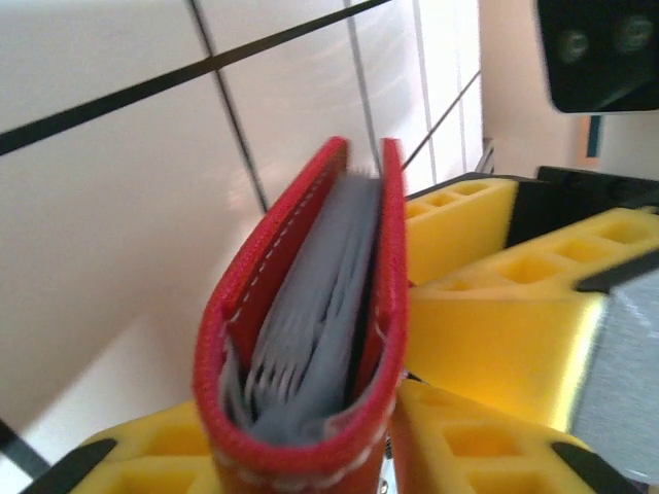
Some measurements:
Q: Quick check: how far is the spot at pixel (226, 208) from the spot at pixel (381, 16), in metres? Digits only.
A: 0.160
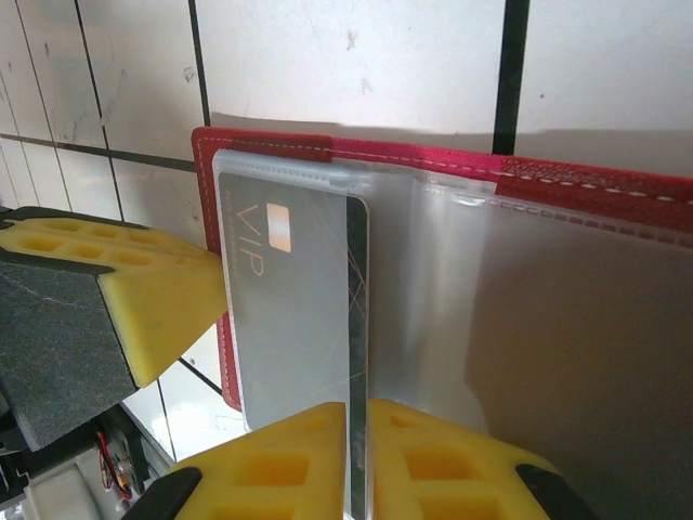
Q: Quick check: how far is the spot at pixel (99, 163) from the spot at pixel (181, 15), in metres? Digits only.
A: 0.122
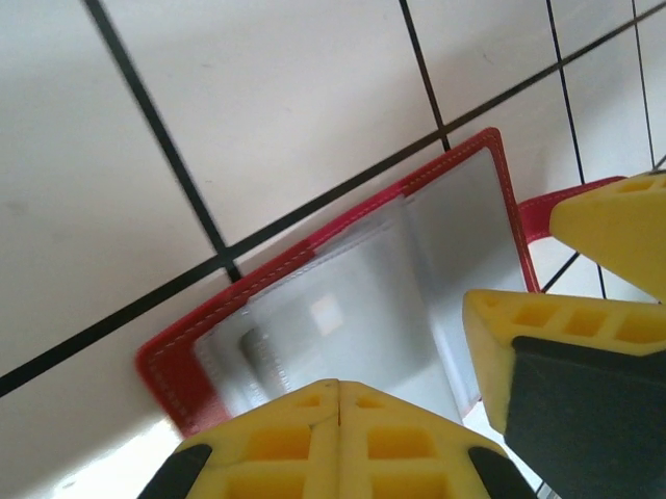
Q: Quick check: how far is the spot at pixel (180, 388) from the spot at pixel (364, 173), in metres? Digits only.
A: 0.087
